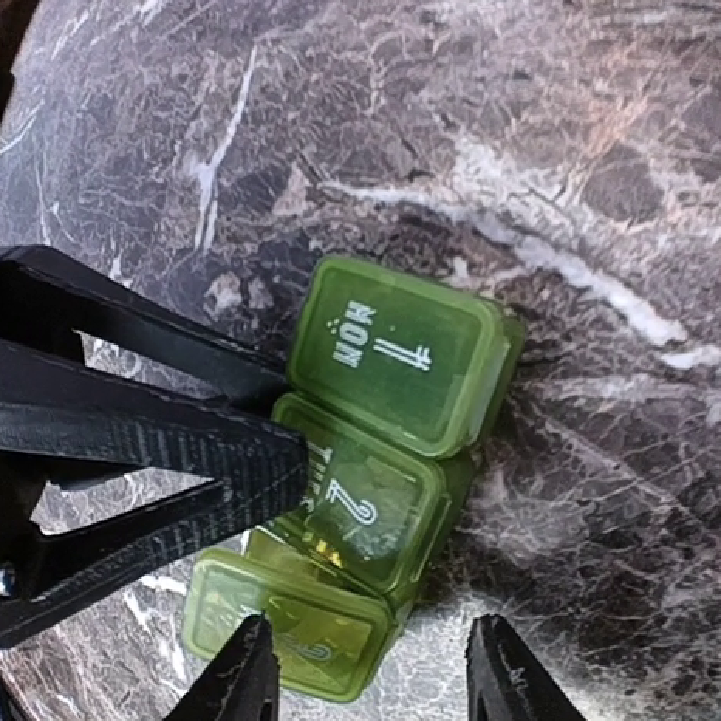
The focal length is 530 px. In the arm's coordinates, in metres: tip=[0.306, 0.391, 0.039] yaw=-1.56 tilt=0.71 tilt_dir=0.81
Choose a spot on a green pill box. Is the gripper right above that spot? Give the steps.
Green pill box: at (410, 356)
Going straight down, the gripper lands at: (380, 637)
Gap right in the image ≈ 0.006 m
Gap up in the image ≈ 0.055 m
Image right, in the arm's axes = (cos(yaw), sin(yaw)) = (cos(-1.56), sin(-1.56)) = (0.011, -1.000)
Image up, in the arm's axes = (-sin(yaw), cos(yaw)) = (1.000, 0.011)
Move = gap right × image right + gap up × image up = 0.006 × (0.011, -1.000) + 0.055 × (1.000, 0.011) = (0.055, -0.005) m
Target = tip + move = (0.306, 0.391) + (0.055, -0.005) = (0.361, 0.386) m
Length of the move = √(0.055² + (-0.005)²) = 0.055 m
Lined up (within 0.02 m)? 0.055 ≥ 0.02, so no
